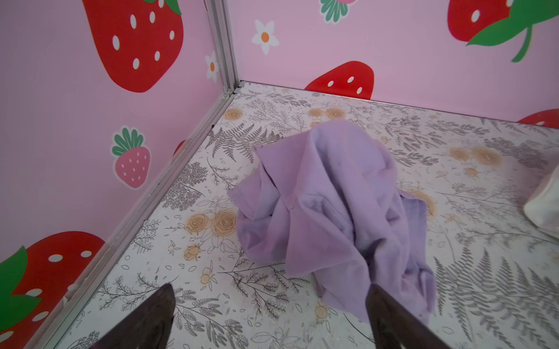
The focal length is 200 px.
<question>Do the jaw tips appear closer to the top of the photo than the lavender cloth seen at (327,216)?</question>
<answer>no</answer>
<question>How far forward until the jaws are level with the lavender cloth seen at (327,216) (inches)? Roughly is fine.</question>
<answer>3 inches</answer>
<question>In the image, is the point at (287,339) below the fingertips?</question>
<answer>yes</answer>
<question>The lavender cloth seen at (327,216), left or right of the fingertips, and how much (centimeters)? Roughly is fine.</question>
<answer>5 centimeters right</answer>
